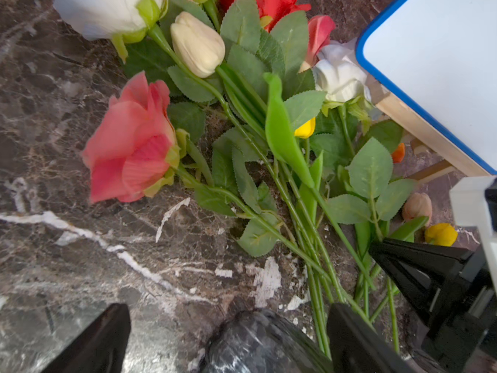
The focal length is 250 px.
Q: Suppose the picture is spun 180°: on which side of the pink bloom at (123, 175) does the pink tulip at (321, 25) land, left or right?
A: Left
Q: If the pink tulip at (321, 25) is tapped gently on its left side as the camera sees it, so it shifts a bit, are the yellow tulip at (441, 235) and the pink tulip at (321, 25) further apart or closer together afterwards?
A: Closer together
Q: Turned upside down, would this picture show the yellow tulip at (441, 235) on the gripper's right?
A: No
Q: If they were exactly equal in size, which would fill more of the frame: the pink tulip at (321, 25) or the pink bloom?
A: The pink bloom
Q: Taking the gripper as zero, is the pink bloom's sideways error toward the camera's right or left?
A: Left
